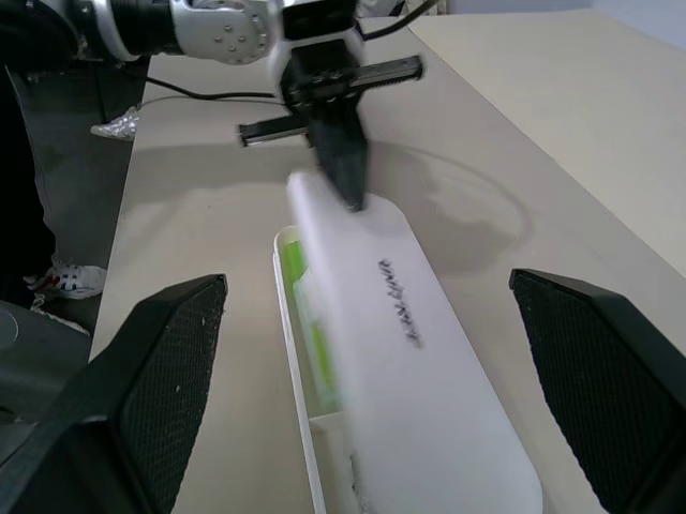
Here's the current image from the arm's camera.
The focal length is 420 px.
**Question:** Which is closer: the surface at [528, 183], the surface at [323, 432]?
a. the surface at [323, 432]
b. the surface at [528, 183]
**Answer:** a.

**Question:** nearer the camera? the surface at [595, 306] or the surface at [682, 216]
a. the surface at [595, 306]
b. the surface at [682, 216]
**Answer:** a.

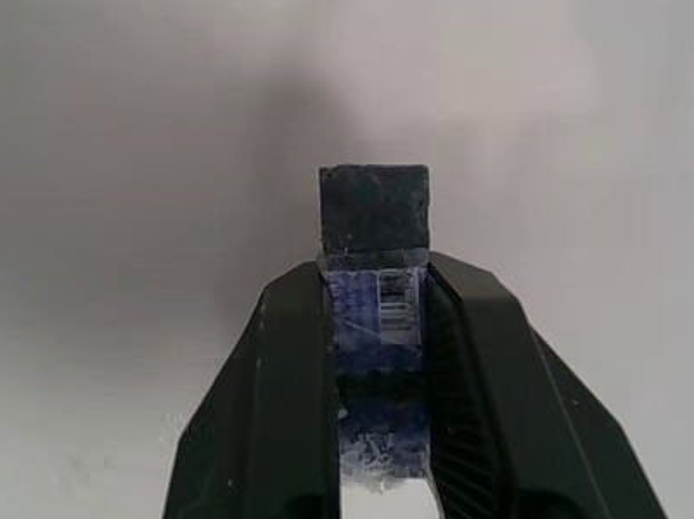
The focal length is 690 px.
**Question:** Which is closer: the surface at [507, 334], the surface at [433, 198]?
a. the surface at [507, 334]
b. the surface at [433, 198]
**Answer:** a.

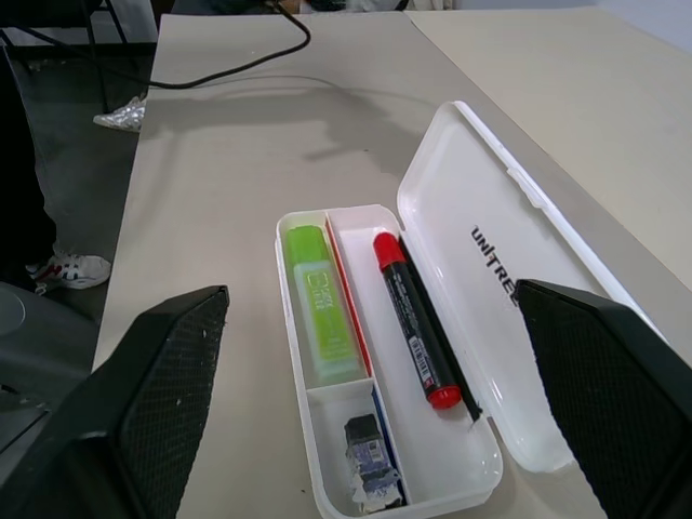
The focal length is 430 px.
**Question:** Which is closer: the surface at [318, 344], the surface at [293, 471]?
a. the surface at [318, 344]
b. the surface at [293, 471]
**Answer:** b.

